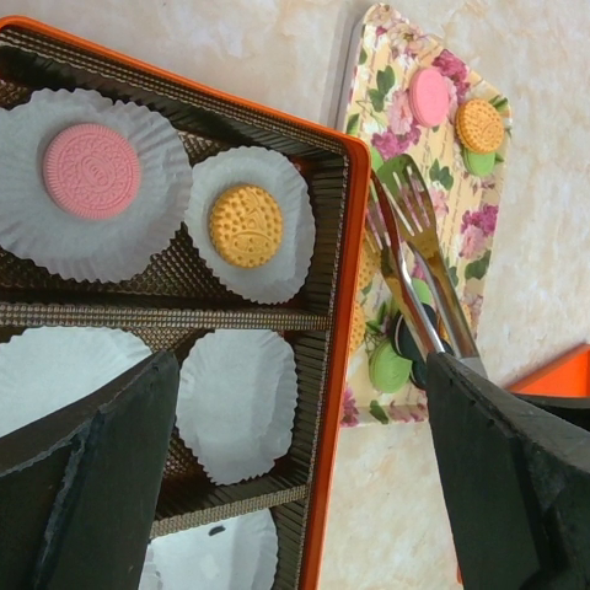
Keeping the orange cookie seen at (246, 221) visible while masking the pink cookie seen at (90, 166), from which side of the image should a card slide in: left or right? -> Left.
Would denying that the orange cookie seen at (246, 221) is to the right of the pink cookie seen at (90, 166) be a mistake? -> Yes.
